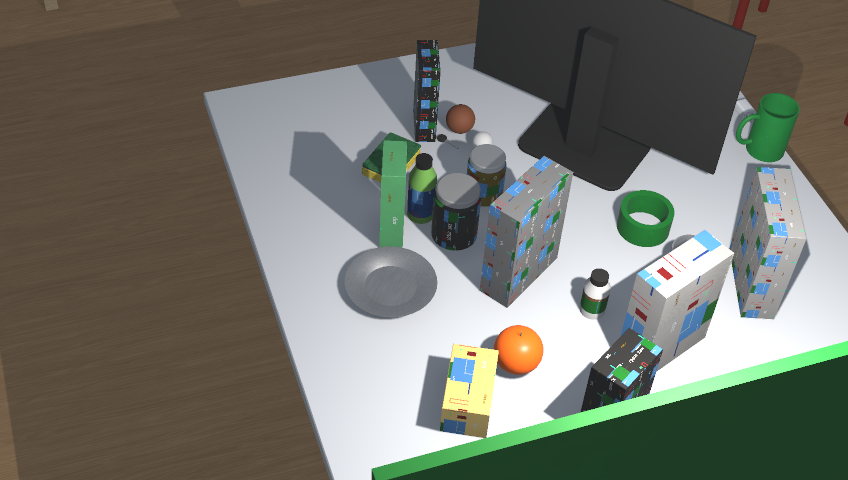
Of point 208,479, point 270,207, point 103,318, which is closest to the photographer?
point 270,207

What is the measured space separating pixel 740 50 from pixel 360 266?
0.734 metres

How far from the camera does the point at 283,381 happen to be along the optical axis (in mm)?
2876

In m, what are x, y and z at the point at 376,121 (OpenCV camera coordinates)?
(-0.092, -0.230, 2.430)

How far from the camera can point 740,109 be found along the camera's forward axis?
247.7 cm

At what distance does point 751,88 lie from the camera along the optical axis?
11.978ft

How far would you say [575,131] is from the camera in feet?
7.724

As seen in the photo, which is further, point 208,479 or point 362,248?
point 208,479

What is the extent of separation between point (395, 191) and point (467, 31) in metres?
1.764

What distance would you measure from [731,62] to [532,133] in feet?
1.482

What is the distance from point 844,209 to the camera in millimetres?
3334

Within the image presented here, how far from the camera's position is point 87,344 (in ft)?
9.585

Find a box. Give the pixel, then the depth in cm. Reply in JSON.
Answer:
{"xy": [525, 230], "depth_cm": 200.9}

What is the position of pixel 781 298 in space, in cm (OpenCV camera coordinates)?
(60.0, 9.8, 209.8)

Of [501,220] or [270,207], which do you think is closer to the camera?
[501,220]

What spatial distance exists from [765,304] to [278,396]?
1195 mm

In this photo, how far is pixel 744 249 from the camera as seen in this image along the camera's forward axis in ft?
7.023

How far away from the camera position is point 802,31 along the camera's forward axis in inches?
151.33
